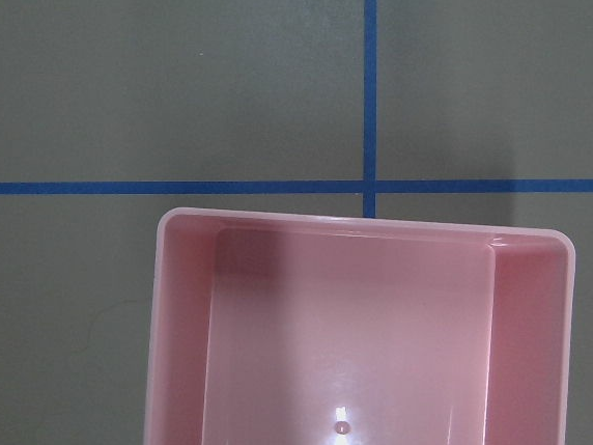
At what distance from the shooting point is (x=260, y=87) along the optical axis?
0.392 m

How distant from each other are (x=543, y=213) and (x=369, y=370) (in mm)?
185

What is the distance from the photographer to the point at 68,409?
0.401 meters

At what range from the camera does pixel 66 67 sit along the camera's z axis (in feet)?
1.331

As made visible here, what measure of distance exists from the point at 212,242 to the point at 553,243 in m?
0.239

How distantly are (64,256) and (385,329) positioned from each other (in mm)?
271

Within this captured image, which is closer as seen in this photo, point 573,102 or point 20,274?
point 573,102

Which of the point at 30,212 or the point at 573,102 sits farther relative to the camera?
the point at 30,212

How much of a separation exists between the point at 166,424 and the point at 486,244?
0.266m

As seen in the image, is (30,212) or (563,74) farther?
(30,212)

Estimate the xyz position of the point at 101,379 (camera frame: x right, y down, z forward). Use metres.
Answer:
(-0.162, 0.130, 0.399)

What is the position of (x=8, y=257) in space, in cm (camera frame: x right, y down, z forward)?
(-24.2, 3.0, 40.7)

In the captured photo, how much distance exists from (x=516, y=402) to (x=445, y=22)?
0.292 metres

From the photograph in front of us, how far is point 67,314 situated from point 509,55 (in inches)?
16.41

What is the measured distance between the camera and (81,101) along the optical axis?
404 mm

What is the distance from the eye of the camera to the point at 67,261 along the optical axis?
403 mm

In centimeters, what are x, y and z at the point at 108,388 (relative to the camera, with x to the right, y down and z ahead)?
(-15.5, 13.7, 39.9)

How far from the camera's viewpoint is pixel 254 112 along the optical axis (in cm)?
39.2

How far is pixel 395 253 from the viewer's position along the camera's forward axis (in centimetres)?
37.8

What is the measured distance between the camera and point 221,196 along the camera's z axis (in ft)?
1.294

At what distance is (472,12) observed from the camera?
1.246 feet
